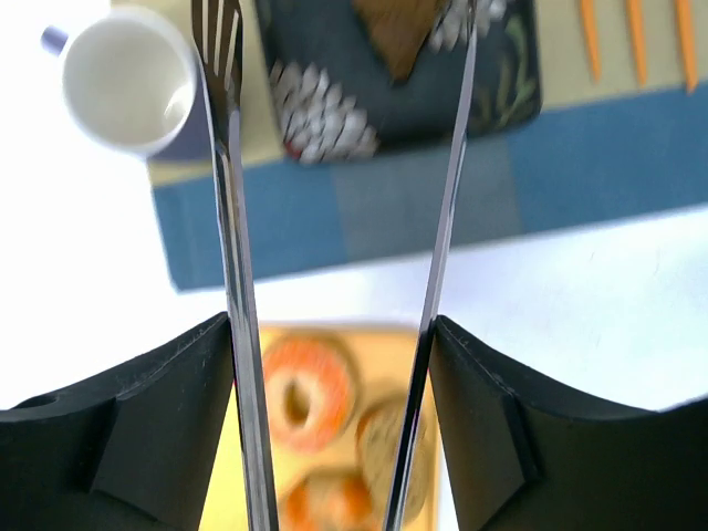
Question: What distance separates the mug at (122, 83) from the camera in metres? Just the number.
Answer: 0.272

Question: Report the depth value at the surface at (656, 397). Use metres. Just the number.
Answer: 0.351

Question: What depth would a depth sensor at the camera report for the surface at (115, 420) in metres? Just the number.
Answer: 0.072

